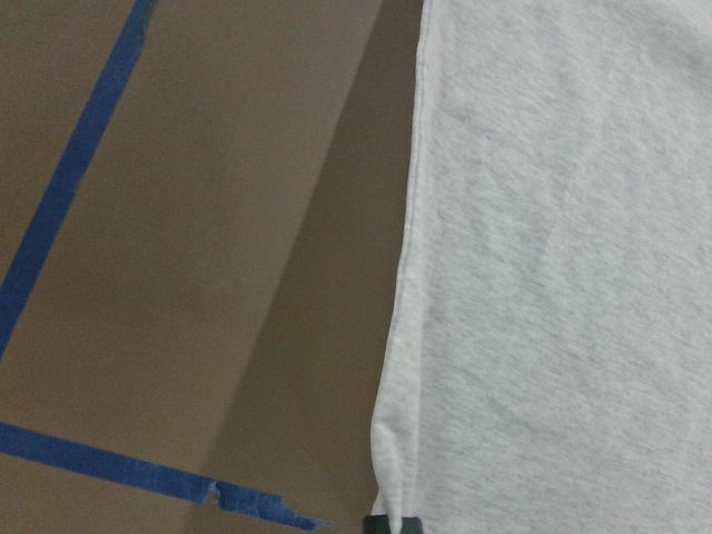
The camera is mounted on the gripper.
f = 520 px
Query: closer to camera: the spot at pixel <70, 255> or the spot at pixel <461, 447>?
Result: The spot at pixel <70, 255>.
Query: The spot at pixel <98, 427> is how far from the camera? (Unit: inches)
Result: Around 7.5 in.
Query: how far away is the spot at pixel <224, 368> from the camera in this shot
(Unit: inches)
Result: Around 8.0 in.
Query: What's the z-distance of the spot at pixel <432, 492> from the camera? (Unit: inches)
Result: Around 8.7 in.
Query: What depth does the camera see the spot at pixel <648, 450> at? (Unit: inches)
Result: Around 10.0 in.
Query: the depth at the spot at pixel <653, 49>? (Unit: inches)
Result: Around 10.7 in.
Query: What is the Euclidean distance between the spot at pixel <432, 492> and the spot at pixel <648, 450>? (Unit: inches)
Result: Around 4.6 in.
